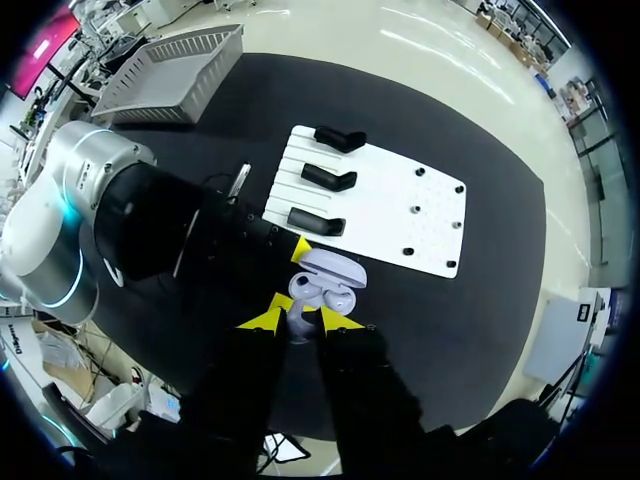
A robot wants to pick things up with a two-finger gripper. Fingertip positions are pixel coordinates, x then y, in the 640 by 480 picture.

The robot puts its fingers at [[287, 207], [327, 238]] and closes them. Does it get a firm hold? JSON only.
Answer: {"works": false, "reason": "finger_hits_object"}

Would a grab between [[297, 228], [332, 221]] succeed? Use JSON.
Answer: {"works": false, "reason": "too_narrow"}

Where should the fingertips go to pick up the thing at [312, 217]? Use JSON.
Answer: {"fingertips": [[310, 242], [319, 208]]}

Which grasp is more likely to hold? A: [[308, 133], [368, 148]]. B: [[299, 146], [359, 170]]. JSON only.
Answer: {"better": "A", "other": "misses"}

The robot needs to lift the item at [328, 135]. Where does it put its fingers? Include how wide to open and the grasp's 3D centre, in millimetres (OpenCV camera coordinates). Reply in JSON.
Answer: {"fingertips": [[310, 130], [365, 158]], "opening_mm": 88, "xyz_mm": [41, -124, 273]}

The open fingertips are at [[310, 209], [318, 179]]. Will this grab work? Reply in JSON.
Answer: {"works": false, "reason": "finger_hits_object"}

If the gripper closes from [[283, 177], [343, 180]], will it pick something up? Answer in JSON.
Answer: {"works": false, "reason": "finger_hits_object"}

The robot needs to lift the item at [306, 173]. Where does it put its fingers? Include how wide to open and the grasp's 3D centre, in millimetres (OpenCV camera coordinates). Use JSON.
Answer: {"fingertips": [[322, 196], [330, 167]], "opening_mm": 42, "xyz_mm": [24, -67, 266]}

